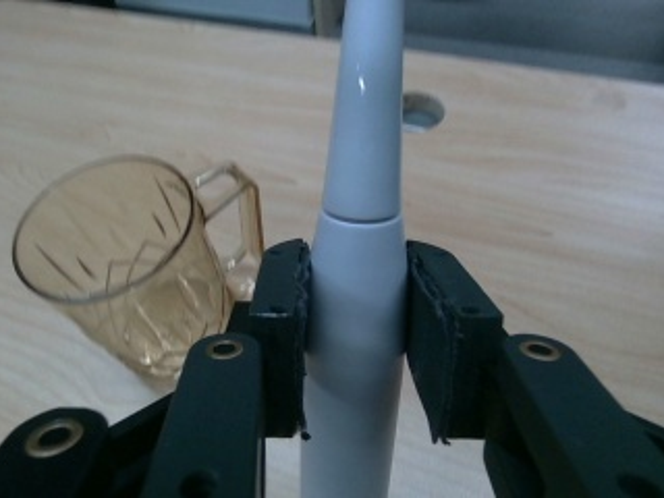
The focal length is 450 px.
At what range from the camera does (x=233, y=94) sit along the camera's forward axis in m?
0.395

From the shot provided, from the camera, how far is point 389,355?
9.5 centimetres

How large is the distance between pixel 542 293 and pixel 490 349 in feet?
0.707

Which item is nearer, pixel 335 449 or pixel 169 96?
pixel 335 449

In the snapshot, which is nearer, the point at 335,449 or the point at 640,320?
the point at 335,449

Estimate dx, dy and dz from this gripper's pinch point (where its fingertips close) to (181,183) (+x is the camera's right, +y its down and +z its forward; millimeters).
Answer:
(-72, -36, 86)

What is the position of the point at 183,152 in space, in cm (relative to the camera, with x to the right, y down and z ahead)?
(-11.9, -7.7, 35.5)

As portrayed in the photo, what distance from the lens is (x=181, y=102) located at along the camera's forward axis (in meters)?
0.393

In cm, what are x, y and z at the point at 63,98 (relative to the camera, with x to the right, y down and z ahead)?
(-25.1, -14.0, 40.8)

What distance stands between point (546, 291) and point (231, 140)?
9.95 inches

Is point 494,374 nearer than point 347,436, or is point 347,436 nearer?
point 494,374

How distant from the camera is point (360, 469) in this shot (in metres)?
0.108

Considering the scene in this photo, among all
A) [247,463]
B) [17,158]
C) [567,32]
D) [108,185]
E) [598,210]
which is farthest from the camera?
[567,32]

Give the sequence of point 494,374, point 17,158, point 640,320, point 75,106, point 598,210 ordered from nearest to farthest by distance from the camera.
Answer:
point 494,374, point 640,320, point 598,210, point 17,158, point 75,106

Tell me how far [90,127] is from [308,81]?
19.4cm

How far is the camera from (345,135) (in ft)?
0.274

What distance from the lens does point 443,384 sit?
3.01 inches

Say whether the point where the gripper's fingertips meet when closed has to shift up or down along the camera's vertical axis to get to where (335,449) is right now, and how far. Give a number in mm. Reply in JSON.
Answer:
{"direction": "down", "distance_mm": 40}

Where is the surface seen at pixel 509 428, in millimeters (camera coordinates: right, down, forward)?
(27, 27, 68)

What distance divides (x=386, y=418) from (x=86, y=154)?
35.4 cm

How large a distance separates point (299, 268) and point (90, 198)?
0.538ft

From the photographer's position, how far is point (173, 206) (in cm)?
22.2

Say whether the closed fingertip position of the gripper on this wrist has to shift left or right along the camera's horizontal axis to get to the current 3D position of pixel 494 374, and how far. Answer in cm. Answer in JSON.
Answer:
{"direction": "right", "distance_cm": 2.2}

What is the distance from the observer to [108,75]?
426mm

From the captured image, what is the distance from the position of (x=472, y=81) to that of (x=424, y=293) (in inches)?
13.76

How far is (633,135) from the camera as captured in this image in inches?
13.26

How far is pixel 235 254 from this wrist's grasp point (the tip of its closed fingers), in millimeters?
180
